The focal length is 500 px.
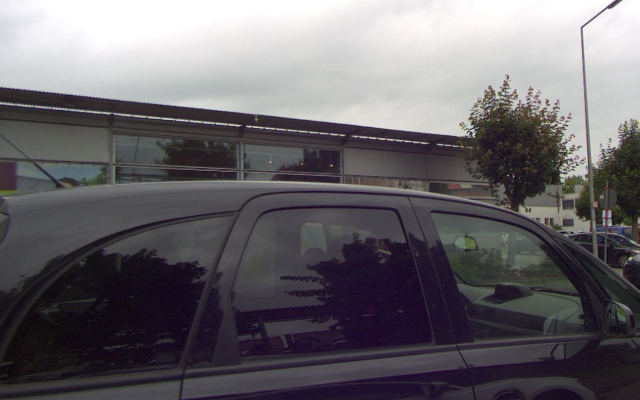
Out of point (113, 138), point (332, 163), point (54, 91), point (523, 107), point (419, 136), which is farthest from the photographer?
point (332, 163)

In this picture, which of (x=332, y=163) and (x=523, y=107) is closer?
(x=523, y=107)

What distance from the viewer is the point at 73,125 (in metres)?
14.6

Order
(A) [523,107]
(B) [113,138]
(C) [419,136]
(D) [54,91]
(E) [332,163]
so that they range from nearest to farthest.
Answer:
1. (D) [54,91]
2. (B) [113,138]
3. (A) [523,107]
4. (C) [419,136]
5. (E) [332,163]

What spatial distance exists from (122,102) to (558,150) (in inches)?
534

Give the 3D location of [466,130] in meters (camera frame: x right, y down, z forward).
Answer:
(5.17, -2.34, 17.04)

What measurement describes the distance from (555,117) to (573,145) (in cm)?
141

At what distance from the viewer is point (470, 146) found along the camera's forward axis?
17.5 meters

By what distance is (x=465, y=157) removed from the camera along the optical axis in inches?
703

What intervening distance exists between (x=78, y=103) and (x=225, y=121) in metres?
4.01

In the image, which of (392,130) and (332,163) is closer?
(392,130)

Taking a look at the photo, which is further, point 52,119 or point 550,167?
point 550,167

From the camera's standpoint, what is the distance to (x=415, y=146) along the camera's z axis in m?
19.5

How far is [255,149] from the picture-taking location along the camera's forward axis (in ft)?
57.5

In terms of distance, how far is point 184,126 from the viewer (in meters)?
15.8

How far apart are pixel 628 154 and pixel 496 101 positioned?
10119mm

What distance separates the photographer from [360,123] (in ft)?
55.8

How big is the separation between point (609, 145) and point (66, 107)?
2284 cm

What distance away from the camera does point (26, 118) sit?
46.3 feet

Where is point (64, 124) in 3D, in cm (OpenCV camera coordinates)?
(-699, -200, 1451)

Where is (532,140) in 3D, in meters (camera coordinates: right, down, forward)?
(7.20, -1.94, 16.27)

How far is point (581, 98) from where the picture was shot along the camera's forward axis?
16.3m

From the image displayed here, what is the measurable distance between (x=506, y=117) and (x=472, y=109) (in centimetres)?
118
